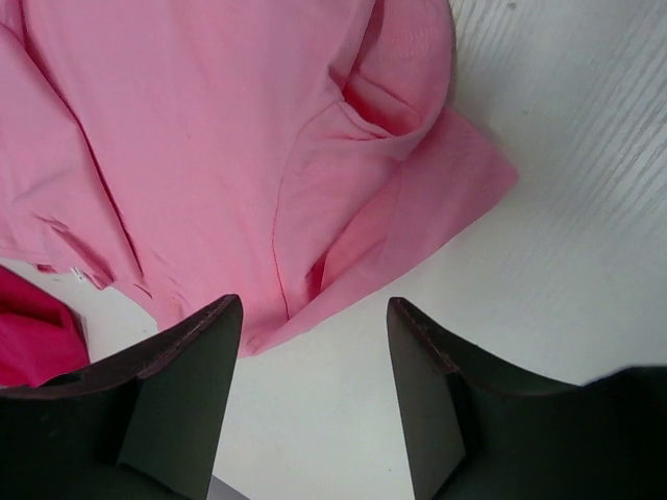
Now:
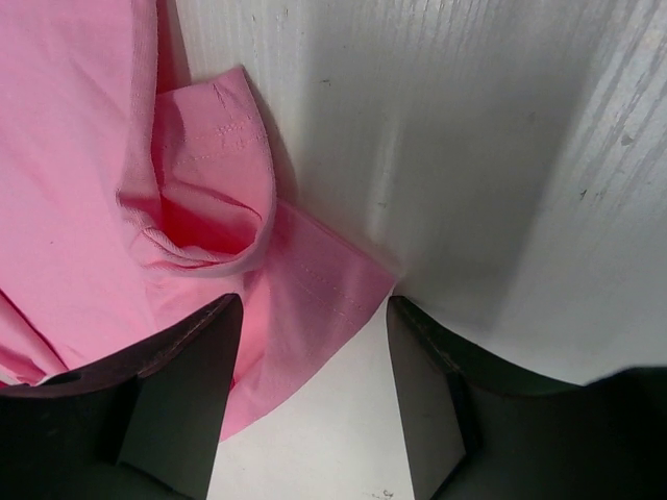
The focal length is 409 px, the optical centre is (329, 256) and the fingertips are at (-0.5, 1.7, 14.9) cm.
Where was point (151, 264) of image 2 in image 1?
[326, 136]
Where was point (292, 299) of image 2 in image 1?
[424, 190]
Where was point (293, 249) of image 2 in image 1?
[438, 147]
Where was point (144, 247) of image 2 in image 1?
[329, 118]
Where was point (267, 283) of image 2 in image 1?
[401, 179]
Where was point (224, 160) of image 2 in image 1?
[405, 62]
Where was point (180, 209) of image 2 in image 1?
[358, 97]
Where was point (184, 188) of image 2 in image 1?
[364, 81]
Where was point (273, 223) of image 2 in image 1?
[437, 116]
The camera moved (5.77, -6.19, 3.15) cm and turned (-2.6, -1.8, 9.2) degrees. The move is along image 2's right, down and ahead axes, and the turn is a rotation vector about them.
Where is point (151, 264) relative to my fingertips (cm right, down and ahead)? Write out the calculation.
Same point in image 1: (326, 136)
Lens distortion: small
With the camera's turn undone = (326, 136) rotated by (2.6, 1.8, -9.2) degrees = (318, 117)
Disparity in x = 318 - 151 = 167 px
Pixels from centre = 318 - 329 = -11 px
Depth = (focal length * move right - pixels from centre * move ahead) / disparity = (409 * 5.77 - (-11) * 3.15) / 167 = (2359.93 - (-34.65)) / 167 = 2394.58 / 167 = 14.3 cm
Right of the camera = (x - centre x) * depth / focal length = (151 - 329) * 14.3 / 409 = -6.2 cm
Down from the camera = (y - centre y) * depth / focal length = (264 - 256) * 14.3 / 409 = 0.3 cm
Offset = (right, down, depth) - fingertips = (-6.2, 0.3, 14.3) - (-0.5, 1.7, 14.9) = (-5.7, -1.4, -0.6) cm
If I closed now, would that point be between the fingertips? no
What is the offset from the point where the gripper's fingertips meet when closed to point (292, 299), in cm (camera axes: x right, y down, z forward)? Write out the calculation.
Same point in image 1: (424, 190)
Lens distortion: small
With the camera's turn undone = (424, 190) rotated by (2.6, 1.8, -9.2) degrees = (425, 155)
Disparity in y = 155 - 299 = -144 px
Pixels from centre = 155 - 256 = -101 px
Depth = (focal length * move down - pixels from centre * move ahead) / disparity = (409 * (-6.19) - (-101) * 3.15) / (-144) = (-2531.71 - (-318.15)) / (-144) = -2213.56 / (-144) = 15.4 cm
Right of the camera = (x - centre x) * depth / focal length = (292 - 329) * 15.4 / 409 = -1.4 cm
Down from the camera = (y - centre y) * depth / focal length = (299 - 256) * 15.4 / 409 = 1.6 cm
Offset = (right, down, depth) - fingertips = (-1.4, 1.6, 15.4) - (-0.5, 1.7, 14.9) = (-0.9, -0.1, 0.5) cm
If I closed now, would that point be between the fingertips? yes
